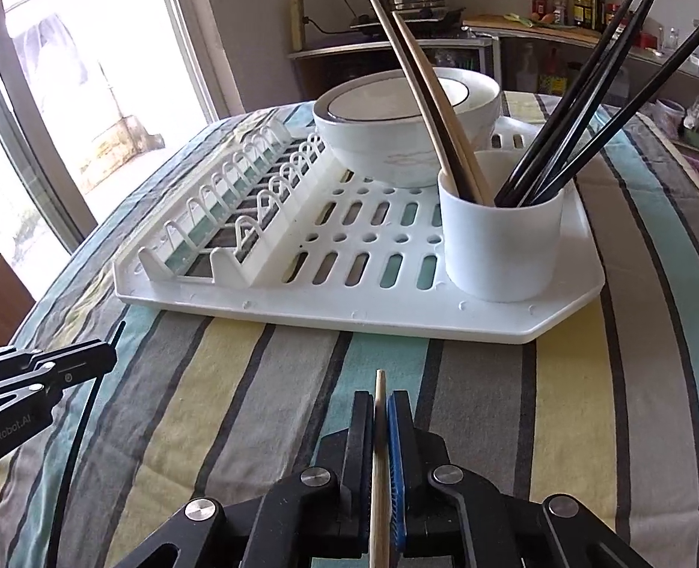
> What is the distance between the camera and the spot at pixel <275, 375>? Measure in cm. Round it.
20
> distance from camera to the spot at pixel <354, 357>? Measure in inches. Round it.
8
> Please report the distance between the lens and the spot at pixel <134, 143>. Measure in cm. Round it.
311
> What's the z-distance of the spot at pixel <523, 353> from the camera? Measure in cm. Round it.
18
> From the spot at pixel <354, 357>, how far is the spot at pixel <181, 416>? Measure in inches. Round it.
4
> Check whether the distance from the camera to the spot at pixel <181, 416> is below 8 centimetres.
Nope.
